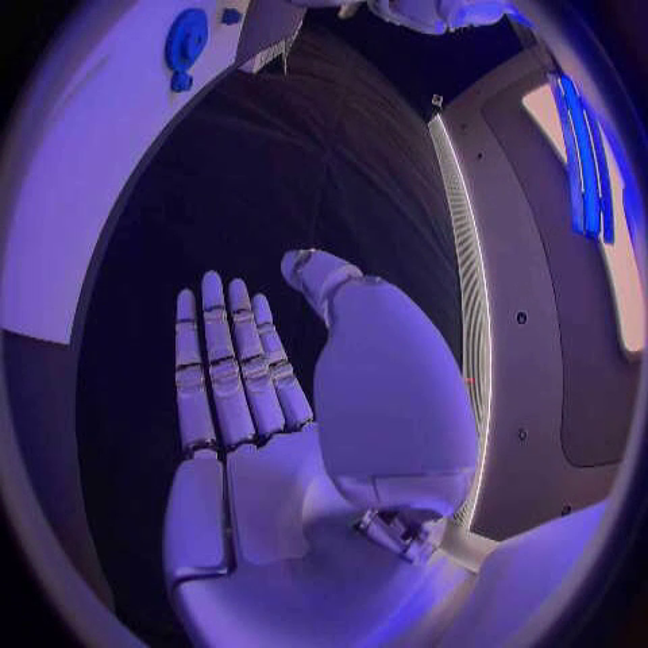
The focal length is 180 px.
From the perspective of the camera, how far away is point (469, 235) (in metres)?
1.17

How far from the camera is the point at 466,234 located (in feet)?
3.84

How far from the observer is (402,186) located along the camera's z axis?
2.945 feet

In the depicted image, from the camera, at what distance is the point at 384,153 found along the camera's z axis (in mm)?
866

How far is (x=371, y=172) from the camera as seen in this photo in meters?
0.78

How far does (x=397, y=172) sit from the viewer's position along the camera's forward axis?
898 millimetres

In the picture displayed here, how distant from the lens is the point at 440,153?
132.6 centimetres

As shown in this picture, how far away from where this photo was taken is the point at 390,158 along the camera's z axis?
0.89 meters
